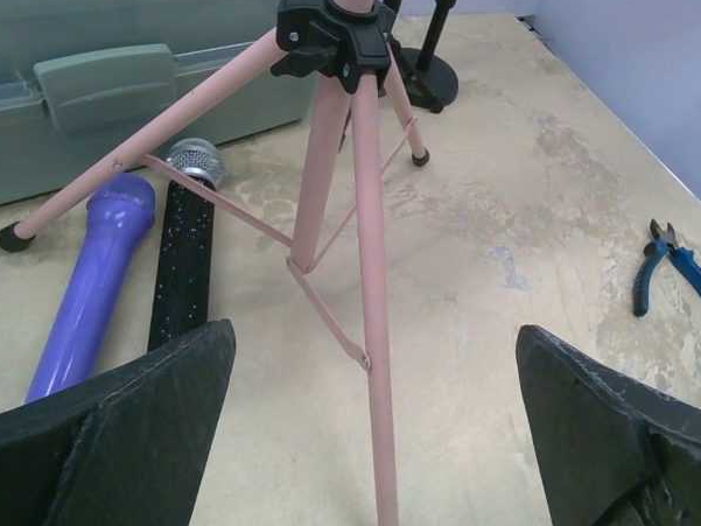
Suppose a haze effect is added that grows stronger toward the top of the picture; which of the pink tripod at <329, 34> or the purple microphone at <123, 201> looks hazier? the pink tripod
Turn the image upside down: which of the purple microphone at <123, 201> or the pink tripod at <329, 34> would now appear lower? the pink tripod
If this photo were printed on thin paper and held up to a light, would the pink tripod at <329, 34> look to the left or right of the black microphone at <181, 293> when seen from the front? right
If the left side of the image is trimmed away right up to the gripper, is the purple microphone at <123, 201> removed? yes
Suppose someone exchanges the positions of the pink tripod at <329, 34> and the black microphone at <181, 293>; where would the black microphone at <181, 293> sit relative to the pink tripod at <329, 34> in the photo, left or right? right
